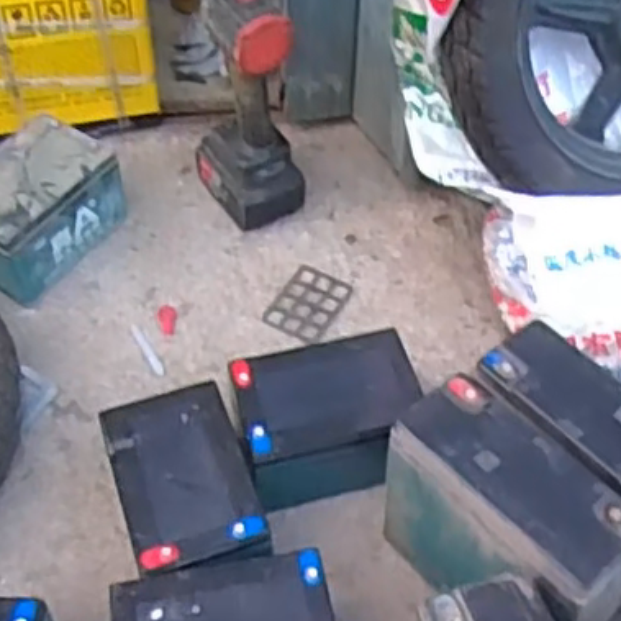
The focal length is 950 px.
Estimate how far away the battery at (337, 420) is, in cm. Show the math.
Edge pixels: (239, 431), (422, 390)
True size ~ 15.9 cm
Size in pixels = sqrt((422 - 239)**2 + (431 - 390)**2) = 188 px
Distance from the camera = focal length * true size / size in pixels = 950 * 15.9 / 188 = 80.3 cm
